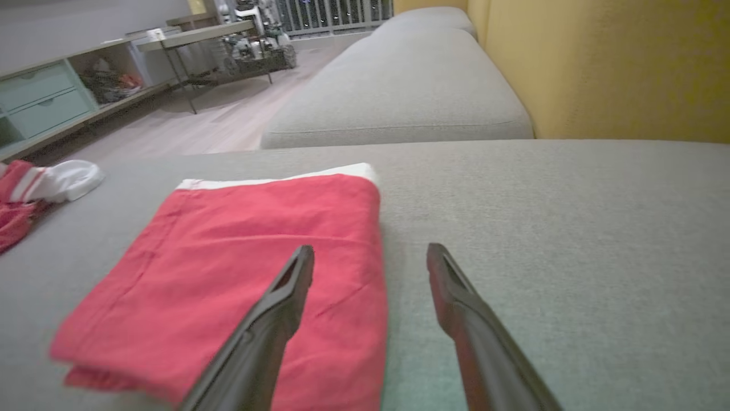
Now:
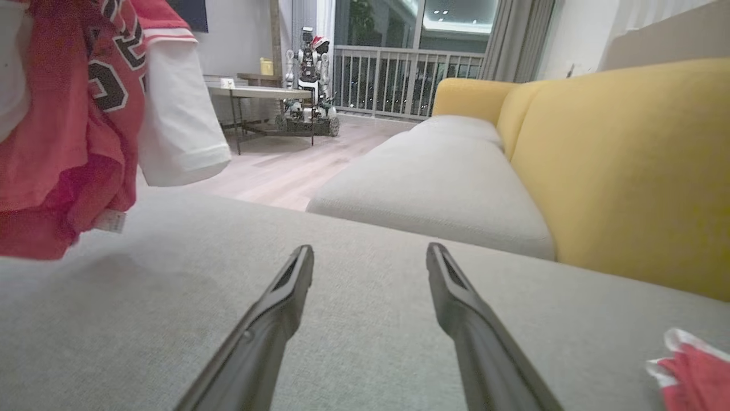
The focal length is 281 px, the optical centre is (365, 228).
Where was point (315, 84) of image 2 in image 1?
[254, 11]
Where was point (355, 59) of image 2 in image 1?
out of view
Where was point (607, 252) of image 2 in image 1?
[587, 116]
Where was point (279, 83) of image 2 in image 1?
[215, 20]
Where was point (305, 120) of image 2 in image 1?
[257, 56]
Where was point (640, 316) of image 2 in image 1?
[618, 173]
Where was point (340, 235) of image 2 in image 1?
[279, 163]
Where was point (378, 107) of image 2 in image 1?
[335, 21]
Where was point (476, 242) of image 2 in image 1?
[444, 140]
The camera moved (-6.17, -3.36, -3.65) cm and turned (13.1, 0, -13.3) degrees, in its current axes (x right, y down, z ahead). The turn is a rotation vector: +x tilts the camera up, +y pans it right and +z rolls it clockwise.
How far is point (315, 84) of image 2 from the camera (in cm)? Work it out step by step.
In image 1: (254, 11)
Lens distortion: small
With the camera's turn undone = (254, 11) rotated by (-13.1, 0, 13.3) degrees = (308, 83)
Parallax in x = 308 - 315 = -7 px, too small to triangulate
Estimated depth ≈ 285.2 cm
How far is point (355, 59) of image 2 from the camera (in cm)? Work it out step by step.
In image 1: out of view, so can't triangulate
Estimated depth ≈ 392.5 cm
